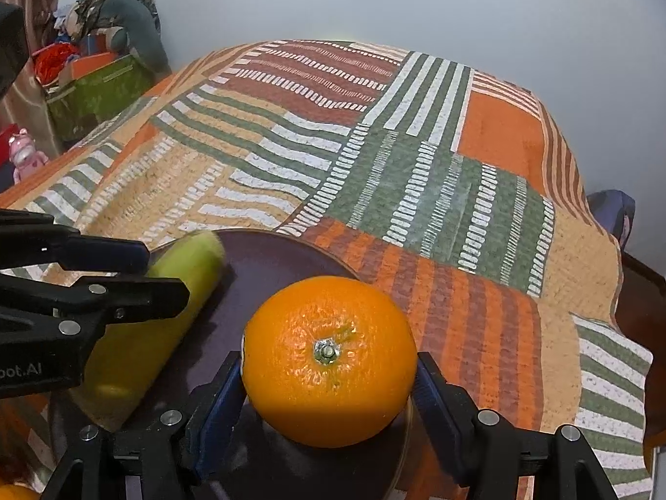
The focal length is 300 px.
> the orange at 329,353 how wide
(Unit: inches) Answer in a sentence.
The orange at 329,353 has a width of 2.3 inches.
